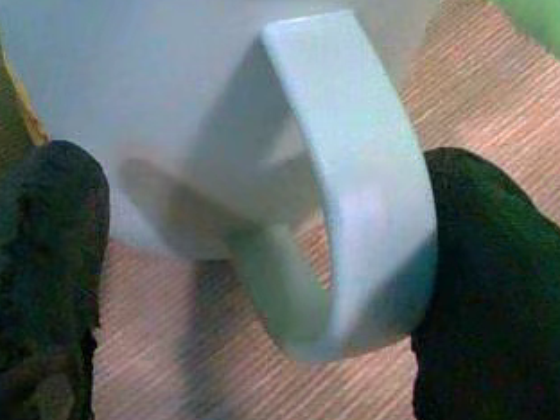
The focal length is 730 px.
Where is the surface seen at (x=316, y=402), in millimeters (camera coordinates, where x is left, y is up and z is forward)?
(-6, -34, 136)

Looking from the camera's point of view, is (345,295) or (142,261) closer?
(345,295)

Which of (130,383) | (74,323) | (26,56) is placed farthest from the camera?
(130,383)

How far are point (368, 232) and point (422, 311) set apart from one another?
12mm

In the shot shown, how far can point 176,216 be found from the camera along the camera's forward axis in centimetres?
12.9

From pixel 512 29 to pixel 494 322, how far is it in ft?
0.45

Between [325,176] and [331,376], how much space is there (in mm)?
70

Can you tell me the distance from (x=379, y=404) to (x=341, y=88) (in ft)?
0.23

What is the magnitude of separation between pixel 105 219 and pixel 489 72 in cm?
12.3

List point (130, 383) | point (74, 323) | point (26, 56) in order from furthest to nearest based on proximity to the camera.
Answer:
1. point (130, 383)
2. point (26, 56)
3. point (74, 323)

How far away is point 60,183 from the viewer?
84mm

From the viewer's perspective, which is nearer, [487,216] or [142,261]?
[487,216]

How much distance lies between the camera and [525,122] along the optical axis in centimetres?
17.9

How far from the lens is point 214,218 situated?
12.8 cm

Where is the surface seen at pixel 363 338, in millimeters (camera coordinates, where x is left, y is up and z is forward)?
(-9, -14, 83)

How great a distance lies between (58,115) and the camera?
0.395 ft

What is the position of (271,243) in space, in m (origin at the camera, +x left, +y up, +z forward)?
(0.002, -0.006, 0.130)

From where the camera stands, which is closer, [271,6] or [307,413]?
[271,6]

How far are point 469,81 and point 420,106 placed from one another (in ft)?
0.05

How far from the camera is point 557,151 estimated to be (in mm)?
176

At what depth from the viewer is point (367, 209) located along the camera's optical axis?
0.08 m

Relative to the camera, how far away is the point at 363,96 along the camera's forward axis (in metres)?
0.09

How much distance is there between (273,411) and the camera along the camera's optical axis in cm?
13.4
